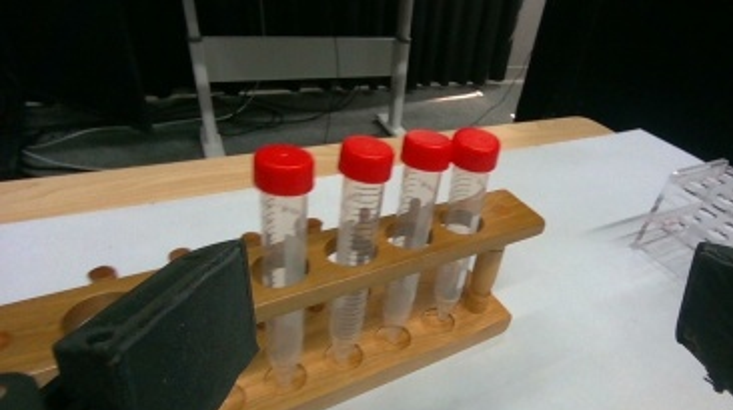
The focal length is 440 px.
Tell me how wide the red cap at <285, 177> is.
approximately 1.9 cm

